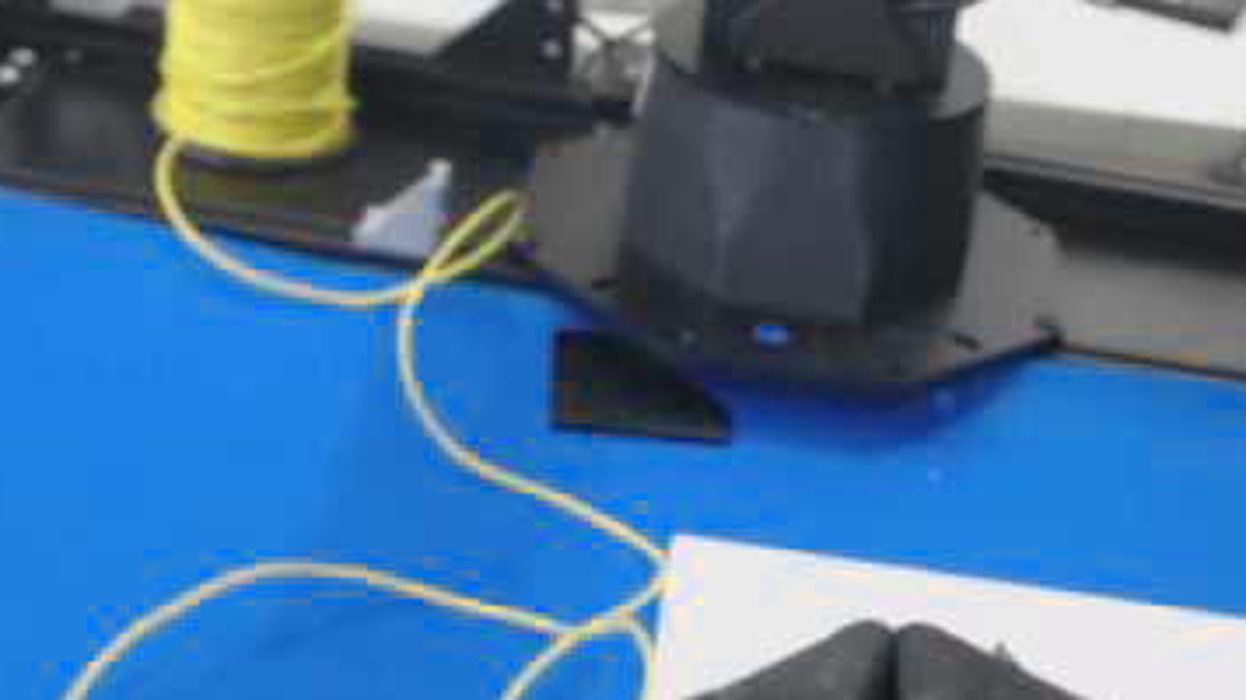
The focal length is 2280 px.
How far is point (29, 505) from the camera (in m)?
0.63
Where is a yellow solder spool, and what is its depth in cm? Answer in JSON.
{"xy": [260, 8], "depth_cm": 79.9}
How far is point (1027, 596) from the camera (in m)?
0.68
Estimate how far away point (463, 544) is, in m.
0.65
